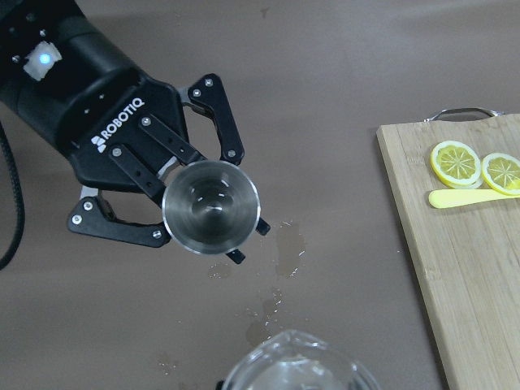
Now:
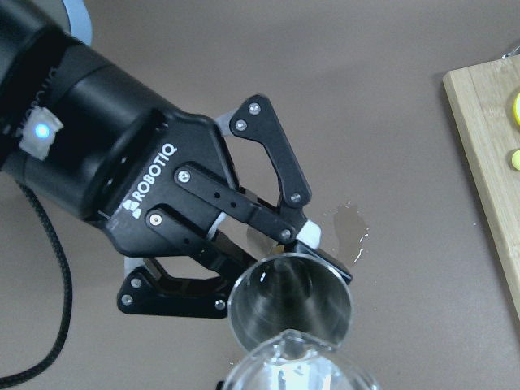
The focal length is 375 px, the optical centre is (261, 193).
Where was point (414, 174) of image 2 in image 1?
[349, 204]
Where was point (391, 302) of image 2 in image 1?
[321, 313]
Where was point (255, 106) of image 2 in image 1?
[209, 80]
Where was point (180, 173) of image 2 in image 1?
[143, 118]
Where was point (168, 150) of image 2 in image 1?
[137, 103]
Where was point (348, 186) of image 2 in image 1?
[292, 207]
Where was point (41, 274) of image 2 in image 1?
out of view
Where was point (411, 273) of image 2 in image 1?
[341, 288]
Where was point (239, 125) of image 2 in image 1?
[195, 93]
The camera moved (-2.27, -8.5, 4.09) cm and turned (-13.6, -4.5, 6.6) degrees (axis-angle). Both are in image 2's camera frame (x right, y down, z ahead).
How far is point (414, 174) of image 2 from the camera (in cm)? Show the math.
Match in image 1: (349, 204)
Lens distortion: small
With the camera's turn undone = (349, 204) rotated by (13.6, 4.5, -6.6) degrees = (379, 101)
Disparity in y = 101 − 174 = -73 px
Pixels from centre = 101 − 193 = -92 px
Depth = (focal length × move down − pixels from centre × move ahead) / disparity = (375 × (-8.5) − (-92) × 4.09) / (-73) = (-3187.5 − (-376.28)) / (-73) = -2811.22 / (-73) = 38.5 cm
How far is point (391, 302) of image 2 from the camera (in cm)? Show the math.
Match in image 1: (321, 313)
Lens distortion: small
With the camera's turn undone = (321, 313) rotated by (13.6, 4.5, -6.6) degrees = (357, 212)
Disparity in y = 212 − 302 = -90 px
Pixels from centre = 212 − 193 = 19 px
Depth = (focal length × move down − pixels from centre × move ahead) / disparity = (375 × (-8.5) − 19 × 4.09) / (-90) = (-3187.5 − 77.71) / (-90) = -3265.21 / (-90) = 36.3 cm
